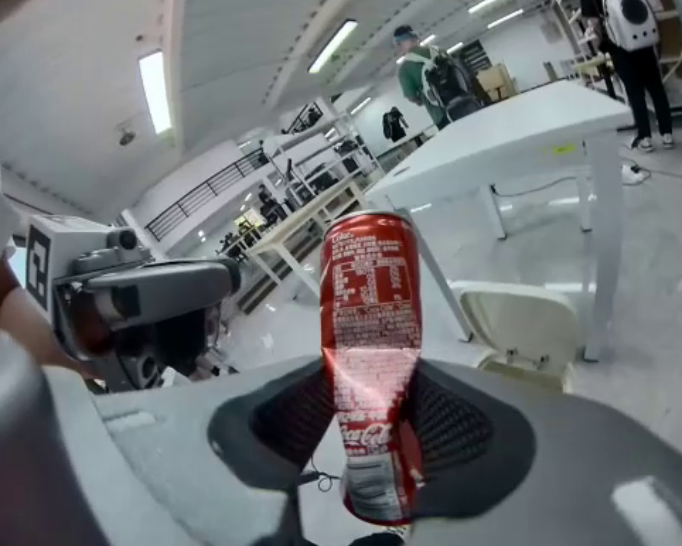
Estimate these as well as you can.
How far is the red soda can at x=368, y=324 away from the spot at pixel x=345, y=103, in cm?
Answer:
It comes to 715.4 cm.
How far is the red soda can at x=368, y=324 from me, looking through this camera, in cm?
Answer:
9.0 cm from the camera.
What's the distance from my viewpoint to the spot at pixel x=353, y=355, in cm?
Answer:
Around 9.0 cm.
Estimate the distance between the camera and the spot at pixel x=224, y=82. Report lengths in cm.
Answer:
208.6 cm.
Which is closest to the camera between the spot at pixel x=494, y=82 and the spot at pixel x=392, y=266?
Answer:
Pretty sure it's the spot at pixel x=392, y=266.
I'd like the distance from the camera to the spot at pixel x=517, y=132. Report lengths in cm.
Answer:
Roughly 24.8 cm.
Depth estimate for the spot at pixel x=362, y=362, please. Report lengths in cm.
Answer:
8.9 cm, roughly.
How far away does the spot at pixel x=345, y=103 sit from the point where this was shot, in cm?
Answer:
Looks like 524.8 cm.
